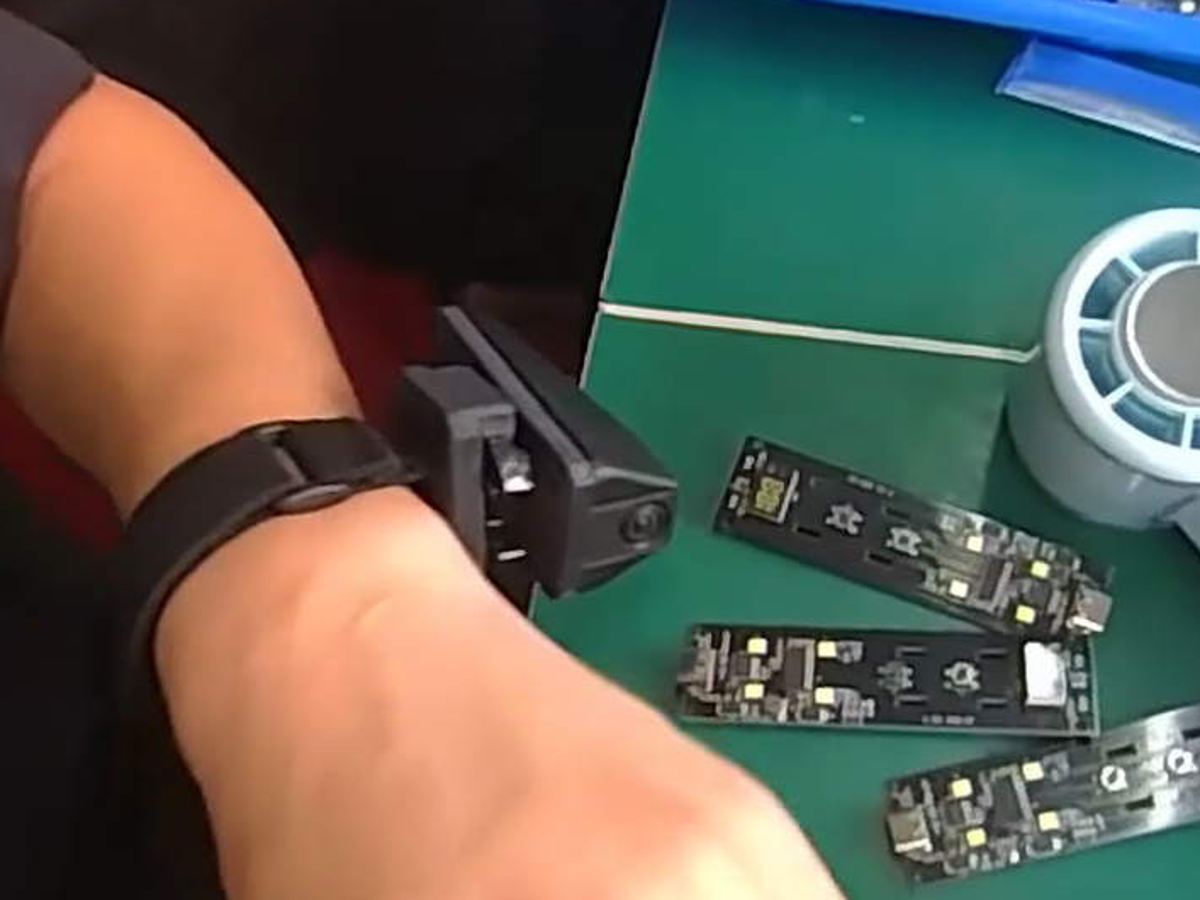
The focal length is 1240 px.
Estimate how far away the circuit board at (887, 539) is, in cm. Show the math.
Opposite edges: (726, 479), (1110, 614)
Physical size ≈ 9.5 cm
Apparent size = √((1110 - 726)² + (614 - 479)²) = 407 px
Depth = focal length · physical size / apparent size = 1240 · 9.5 / 407 = 28.9 cm
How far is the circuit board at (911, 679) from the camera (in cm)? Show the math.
Opposite edges: (678, 674), (1094, 685)
Physical size ≈ 9.3 cm
Apparent size = √((1094 - 678)² + (685 - 674)²) = 416 px
Depth = focal length · physical size / apparent size = 1240 · 9.3 / 416 = 27.7 cm
